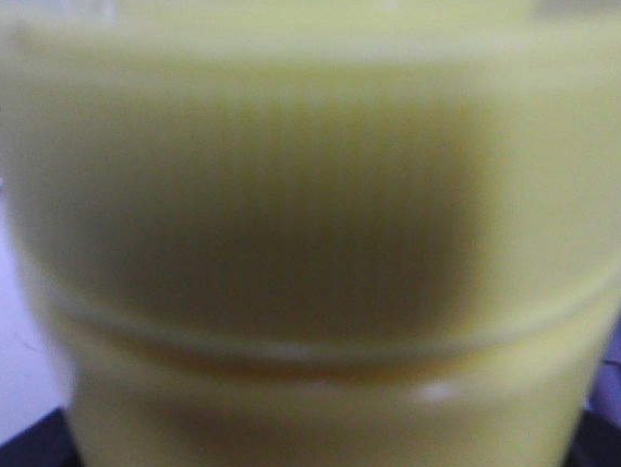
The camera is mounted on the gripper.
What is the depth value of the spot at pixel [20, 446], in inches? 2.5
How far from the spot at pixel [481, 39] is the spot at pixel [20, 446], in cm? 11.3
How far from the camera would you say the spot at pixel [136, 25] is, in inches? 4.0
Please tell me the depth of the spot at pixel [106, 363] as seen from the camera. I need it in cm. 6.3
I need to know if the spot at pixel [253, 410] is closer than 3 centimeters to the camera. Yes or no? No.
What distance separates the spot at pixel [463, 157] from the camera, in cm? 8.5
